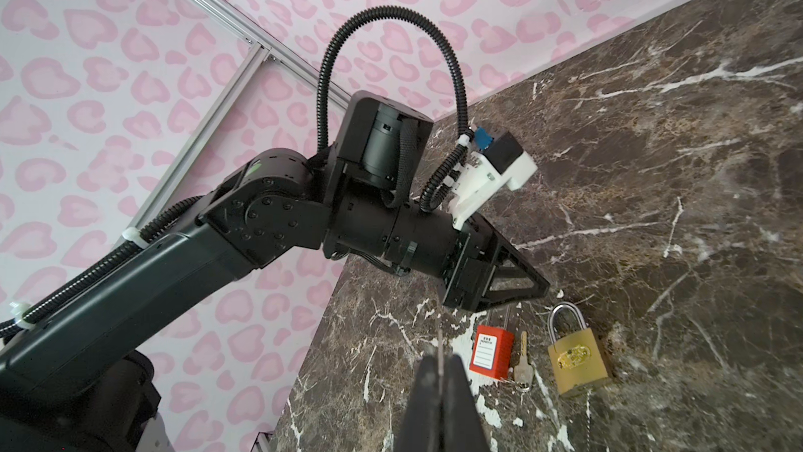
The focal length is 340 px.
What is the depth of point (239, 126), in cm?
78.4
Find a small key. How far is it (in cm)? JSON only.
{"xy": [523, 372], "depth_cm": 34.1}
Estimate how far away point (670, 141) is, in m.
0.341
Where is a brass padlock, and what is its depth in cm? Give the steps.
Pixel: (580, 370)
Endpoints: (549, 355), (595, 339)
Apparent size = √((595 − 549)² + (355 − 339)²) = 49 px
Physical size ≈ 4.4 cm
Distance from the camera = focal length × physical size ÷ apparent size = 340 × 4.4 ÷ 49 = 30.5 cm
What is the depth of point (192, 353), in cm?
68.7
